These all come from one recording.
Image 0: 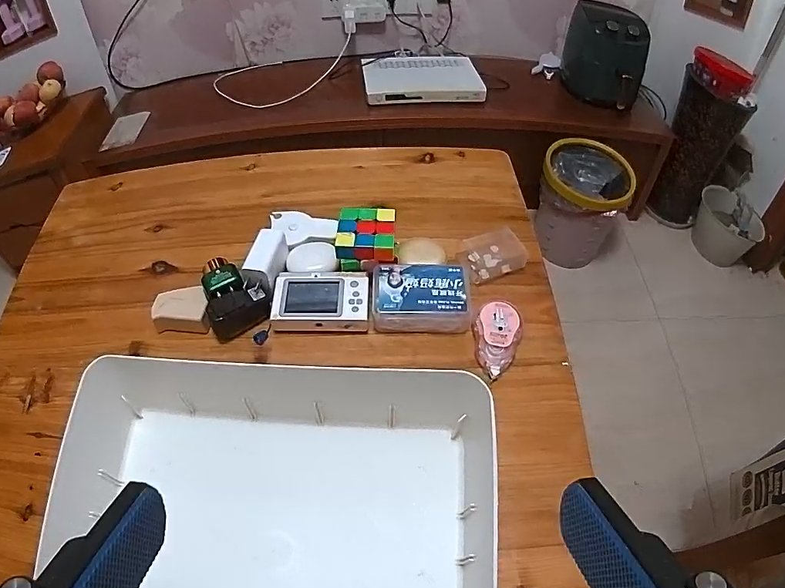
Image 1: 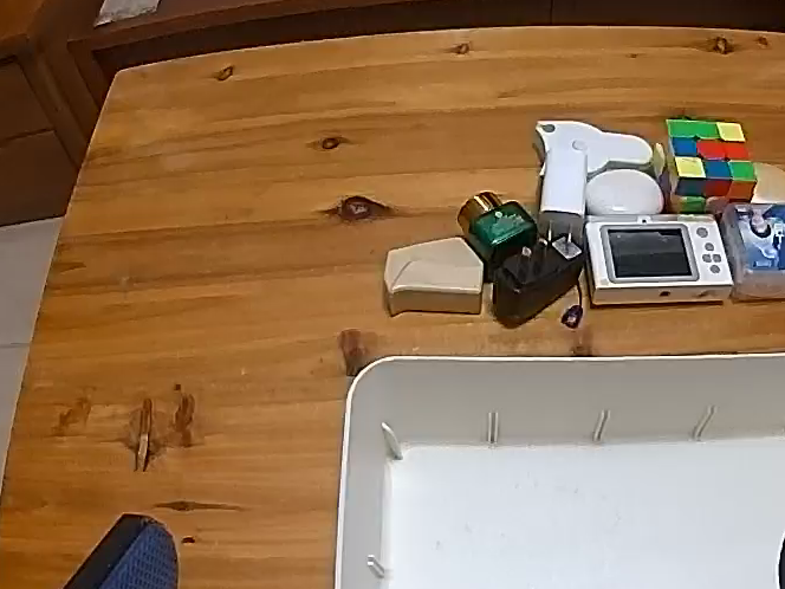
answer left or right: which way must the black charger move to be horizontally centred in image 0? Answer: right
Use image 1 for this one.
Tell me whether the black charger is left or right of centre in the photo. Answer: right
